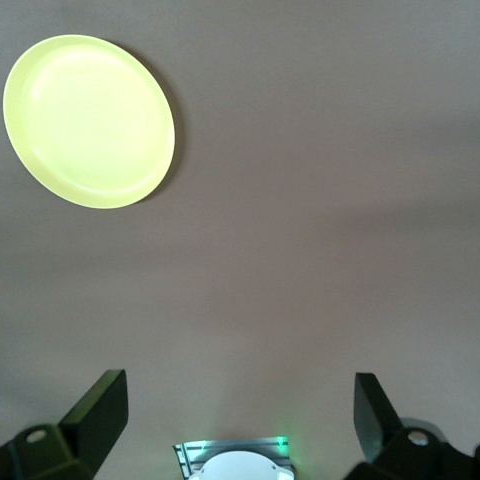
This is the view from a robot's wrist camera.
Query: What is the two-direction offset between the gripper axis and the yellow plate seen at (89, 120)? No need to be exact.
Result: left 19 centimeters, up 16 centimeters
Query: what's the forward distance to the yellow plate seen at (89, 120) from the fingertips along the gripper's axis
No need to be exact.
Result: 30 centimeters
